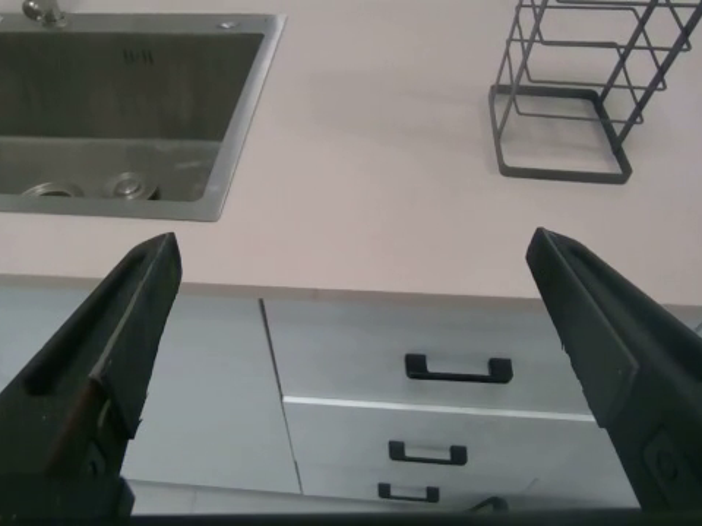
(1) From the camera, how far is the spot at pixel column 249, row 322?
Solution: About 40.2 centimetres from the camera.
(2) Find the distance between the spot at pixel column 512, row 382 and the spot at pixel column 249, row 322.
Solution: Around 27.9 centimetres.
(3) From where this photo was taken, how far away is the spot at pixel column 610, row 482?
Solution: Somewhere near 76.2 centimetres.
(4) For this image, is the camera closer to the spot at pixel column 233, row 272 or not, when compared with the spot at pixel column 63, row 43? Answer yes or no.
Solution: yes
